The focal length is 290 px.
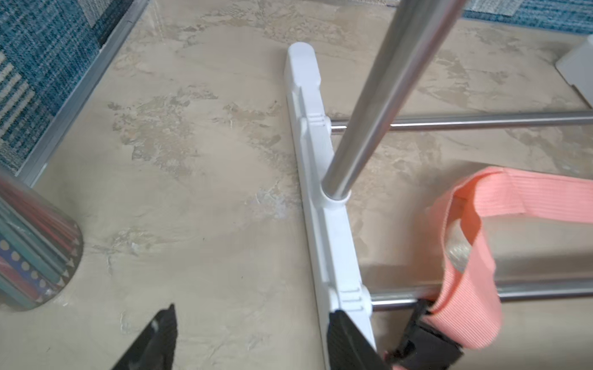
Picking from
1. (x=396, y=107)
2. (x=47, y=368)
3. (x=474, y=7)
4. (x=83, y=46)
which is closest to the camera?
(x=396, y=107)

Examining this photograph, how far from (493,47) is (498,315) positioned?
37.6 centimetres

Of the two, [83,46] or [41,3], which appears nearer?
[41,3]

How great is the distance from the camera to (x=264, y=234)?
0.910 feet

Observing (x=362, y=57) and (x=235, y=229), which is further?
(x=362, y=57)

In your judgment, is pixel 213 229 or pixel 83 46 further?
pixel 83 46

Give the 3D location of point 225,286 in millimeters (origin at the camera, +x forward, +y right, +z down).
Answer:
(252, -65, 84)

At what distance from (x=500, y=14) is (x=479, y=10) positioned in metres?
0.034

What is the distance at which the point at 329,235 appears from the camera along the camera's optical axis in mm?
239

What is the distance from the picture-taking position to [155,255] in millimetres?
254

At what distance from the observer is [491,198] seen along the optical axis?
310 mm

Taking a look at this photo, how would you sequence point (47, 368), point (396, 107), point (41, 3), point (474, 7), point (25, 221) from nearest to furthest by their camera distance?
point (396, 107) → point (25, 221) → point (47, 368) → point (41, 3) → point (474, 7)

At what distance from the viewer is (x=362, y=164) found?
19.3 cm

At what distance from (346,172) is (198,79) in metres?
0.251

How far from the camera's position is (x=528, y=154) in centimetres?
36.7

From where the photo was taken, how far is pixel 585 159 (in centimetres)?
37.4

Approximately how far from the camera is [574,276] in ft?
1.015

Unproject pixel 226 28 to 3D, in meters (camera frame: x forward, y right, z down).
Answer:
(0.403, -0.107, -0.220)

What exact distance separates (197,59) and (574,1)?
578 mm

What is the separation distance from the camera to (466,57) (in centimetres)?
43.4

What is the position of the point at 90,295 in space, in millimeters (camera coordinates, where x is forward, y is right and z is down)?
(230, -180, 91)

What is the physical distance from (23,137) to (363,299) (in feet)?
1.357

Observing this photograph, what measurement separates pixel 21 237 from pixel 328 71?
0.362m
